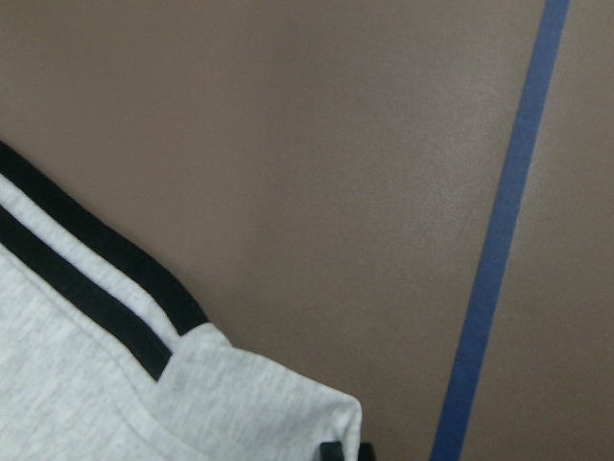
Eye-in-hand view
How much farther from the camera is the point at [348, 15] than the point at [512, 391], in meters? Approx. 0.041 metres.
how far away is the point at [248, 217] from the camera in this shot
(Unit: meters) Approx. 0.185 metres.
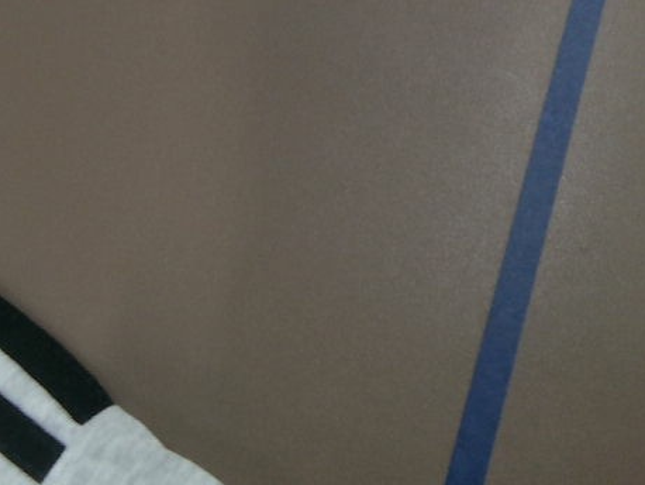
how far away is the point at [157, 71] from the camera in this shot
(Unit: meters) Approx. 0.207 metres.
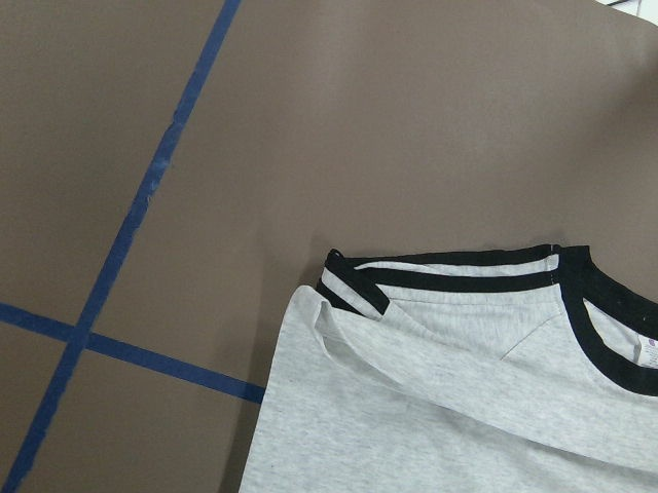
how far away is the point at [450, 227] from the camera in this shot
(Unit: meters) Approx. 0.343 metres.
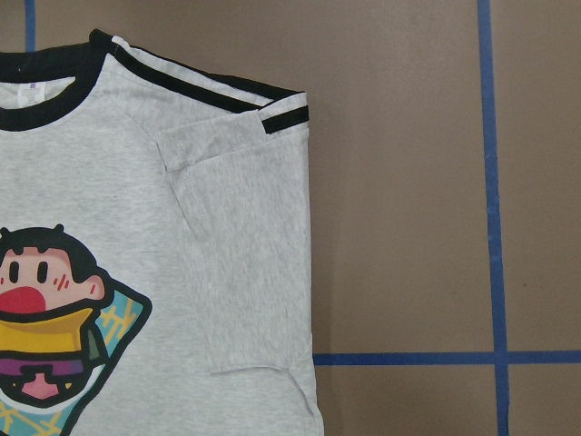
how far away is the point at [91, 398] from the camera in this shot
(Unit: meters) Approx. 0.361 metres.
